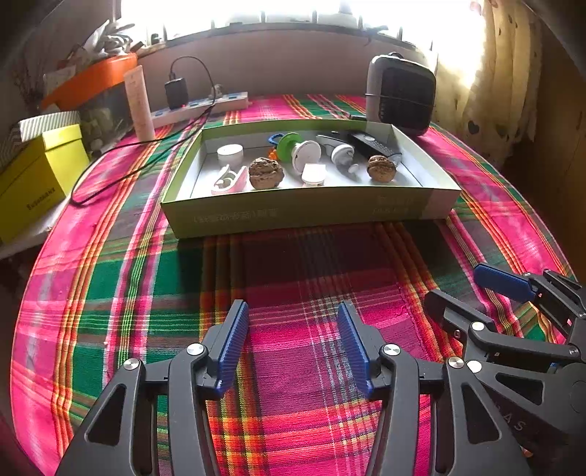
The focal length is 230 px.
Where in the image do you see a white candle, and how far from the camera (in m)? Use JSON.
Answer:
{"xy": [230, 153], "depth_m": 0.206}

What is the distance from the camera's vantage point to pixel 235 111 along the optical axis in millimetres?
367

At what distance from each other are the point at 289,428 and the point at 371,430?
42 millimetres

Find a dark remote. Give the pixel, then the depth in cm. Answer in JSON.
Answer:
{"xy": [372, 144], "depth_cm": 21.8}

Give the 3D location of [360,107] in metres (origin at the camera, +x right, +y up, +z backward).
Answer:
(0.152, 0.317, -0.418)

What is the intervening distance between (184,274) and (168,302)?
0.02 meters

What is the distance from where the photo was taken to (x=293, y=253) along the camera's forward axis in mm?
152

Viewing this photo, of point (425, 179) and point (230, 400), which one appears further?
point (425, 179)

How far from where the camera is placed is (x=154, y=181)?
21.7cm

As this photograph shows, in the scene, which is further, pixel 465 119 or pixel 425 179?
pixel 465 119

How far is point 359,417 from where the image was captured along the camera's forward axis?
0.09 metres

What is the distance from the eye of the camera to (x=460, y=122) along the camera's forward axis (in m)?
0.53

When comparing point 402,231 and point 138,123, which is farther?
point 138,123

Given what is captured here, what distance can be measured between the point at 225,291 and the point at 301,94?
1.796 ft

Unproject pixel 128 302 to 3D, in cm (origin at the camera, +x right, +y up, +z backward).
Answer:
(-11.5, -3.8, -12.4)

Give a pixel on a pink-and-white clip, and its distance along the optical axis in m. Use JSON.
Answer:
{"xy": [229, 179], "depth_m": 0.181}

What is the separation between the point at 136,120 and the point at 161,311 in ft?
1.13

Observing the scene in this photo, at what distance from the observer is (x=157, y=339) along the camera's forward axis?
11.0 centimetres

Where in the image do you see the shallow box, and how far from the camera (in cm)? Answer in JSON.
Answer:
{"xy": [308, 214], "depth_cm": 15.4}

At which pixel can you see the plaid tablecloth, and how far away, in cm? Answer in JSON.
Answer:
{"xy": [293, 278], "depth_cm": 14.0}

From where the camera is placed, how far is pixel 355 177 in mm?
210

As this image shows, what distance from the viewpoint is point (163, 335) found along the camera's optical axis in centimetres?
11.3
